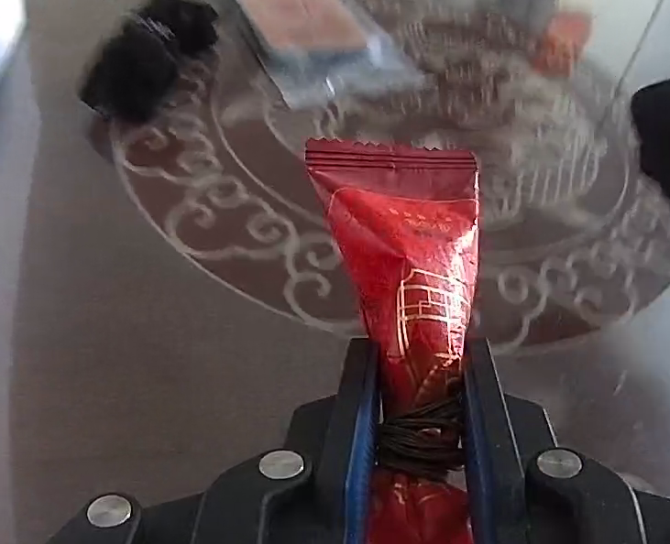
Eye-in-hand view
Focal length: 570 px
**Question:** Depth estimate for the spot at (601, 17), please.
**Answer:** 483 mm or so.

**Question:** Say the depth of the spot at (411, 114).
**Answer:** 321 mm.

**Question:** What distance is there between the spot at (411, 114) and the spot at (516, 285)?
**Answer:** Close to 128 mm.

**Question:** The spot at (253, 127) vs the spot at (516, 285): how much deeper into the scene is the first?
**Answer:** 46 mm behind.

**Question:** Given the spot at (455, 466) and the spot at (120, 109), return the one closer to the camera.
**Answer:** It's the spot at (455, 466).

**Question:** distance camera the spot at (204, 29)
**Answer:** 309 mm.

**Question:** Please determine how far apart the spot at (253, 127) and the spot at (204, 29) are.
**Answer:** Just about 75 mm.

